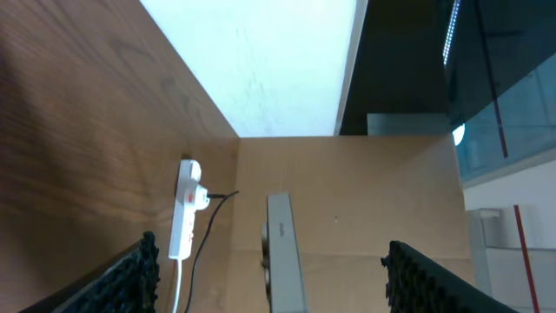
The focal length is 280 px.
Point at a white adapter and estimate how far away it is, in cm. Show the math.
Position in the image: (192, 199)
Edges: (184, 258), (196, 161)
Size in the image = √((196 - 184)² + (258 - 161)²) = 98 px
True size ≈ 20.6 cm
Depth = focal length · true size / size in the image = 280 · 20.6 / 98 = 58.9 cm
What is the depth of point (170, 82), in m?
0.58
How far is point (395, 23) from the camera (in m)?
0.57
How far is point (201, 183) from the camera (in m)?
0.73
